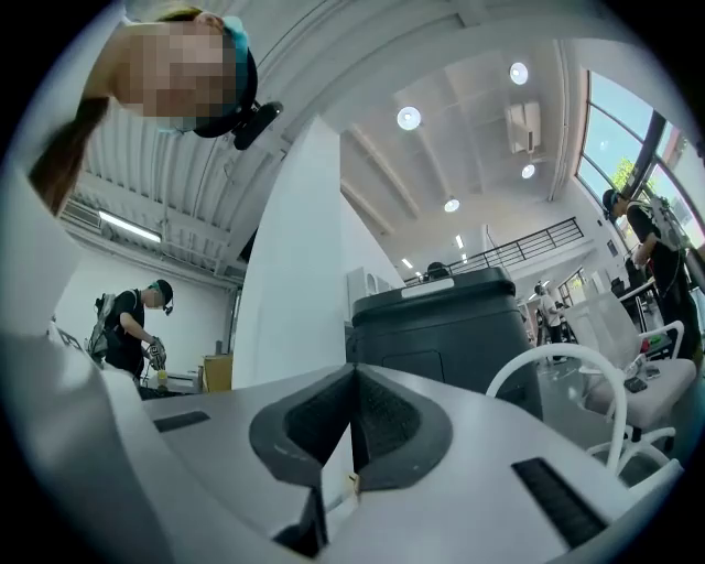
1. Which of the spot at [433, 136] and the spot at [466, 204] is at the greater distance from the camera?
the spot at [466, 204]
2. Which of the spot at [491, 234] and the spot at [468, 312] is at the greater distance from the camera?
the spot at [491, 234]
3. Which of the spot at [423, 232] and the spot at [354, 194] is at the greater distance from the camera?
the spot at [423, 232]
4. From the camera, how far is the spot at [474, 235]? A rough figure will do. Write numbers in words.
four hundred seventy-one centimetres
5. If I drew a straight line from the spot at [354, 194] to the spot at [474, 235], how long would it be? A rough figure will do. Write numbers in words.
four hundred ten centimetres
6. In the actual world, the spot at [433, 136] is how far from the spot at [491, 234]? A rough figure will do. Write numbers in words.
three hundred forty-two centimetres
